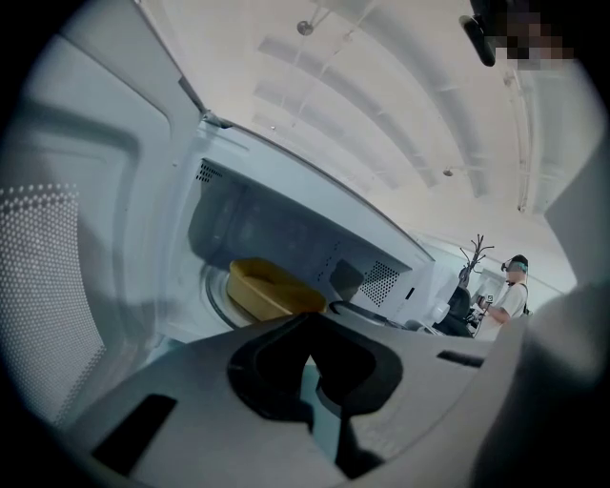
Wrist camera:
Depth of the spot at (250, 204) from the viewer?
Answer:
339 millimetres
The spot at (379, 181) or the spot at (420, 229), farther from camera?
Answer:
the spot at (379, 181)
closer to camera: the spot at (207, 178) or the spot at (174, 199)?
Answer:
the spot at (174, 199)
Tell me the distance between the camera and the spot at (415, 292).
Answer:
196 millimetres
